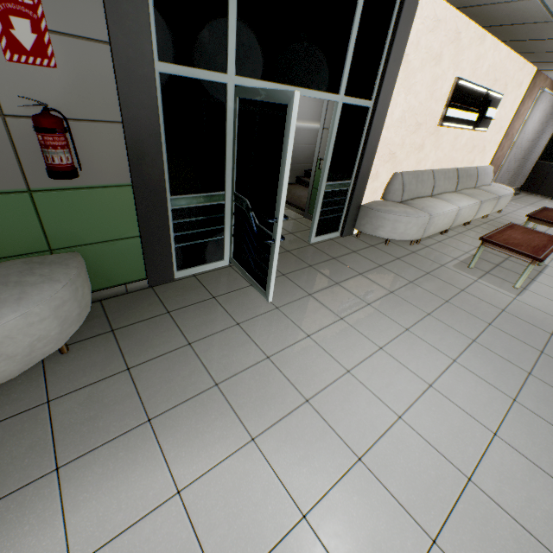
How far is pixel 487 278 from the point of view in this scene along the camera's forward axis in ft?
13.9

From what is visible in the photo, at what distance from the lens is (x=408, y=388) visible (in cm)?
233

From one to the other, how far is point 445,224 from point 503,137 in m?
4.54

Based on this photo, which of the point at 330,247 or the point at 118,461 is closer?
the point at 118,461

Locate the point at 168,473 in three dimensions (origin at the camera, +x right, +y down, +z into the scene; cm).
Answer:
(-63, 115, 162)

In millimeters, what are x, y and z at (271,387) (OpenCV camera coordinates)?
(-37, 875, 2180)

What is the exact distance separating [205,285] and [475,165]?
789 cm

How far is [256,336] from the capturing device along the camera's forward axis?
2629 millimetres

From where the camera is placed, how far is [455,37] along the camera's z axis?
4254 millimetres

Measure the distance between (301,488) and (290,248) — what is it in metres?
3.17

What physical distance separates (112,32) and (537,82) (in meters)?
10.0

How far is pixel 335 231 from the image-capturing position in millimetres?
4891

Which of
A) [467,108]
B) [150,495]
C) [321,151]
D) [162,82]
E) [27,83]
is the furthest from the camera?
[467,108]

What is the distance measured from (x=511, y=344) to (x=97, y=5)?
4.65 metres

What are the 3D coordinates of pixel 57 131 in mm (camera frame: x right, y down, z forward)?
(-1493, -987, 1885)

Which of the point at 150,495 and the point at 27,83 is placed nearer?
the point at 150,495

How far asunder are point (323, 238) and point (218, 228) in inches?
80.8

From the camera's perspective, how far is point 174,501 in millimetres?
1509

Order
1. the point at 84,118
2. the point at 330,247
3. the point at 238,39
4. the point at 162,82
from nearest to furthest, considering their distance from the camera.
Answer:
the point at 84,118, the point at 162,82, the point at 238,39, the point at 330,247

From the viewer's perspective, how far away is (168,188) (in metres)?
2.73

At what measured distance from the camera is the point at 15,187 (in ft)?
6.69

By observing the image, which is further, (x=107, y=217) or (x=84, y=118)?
(x=107, y=217)

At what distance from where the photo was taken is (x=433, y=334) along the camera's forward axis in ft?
9.70
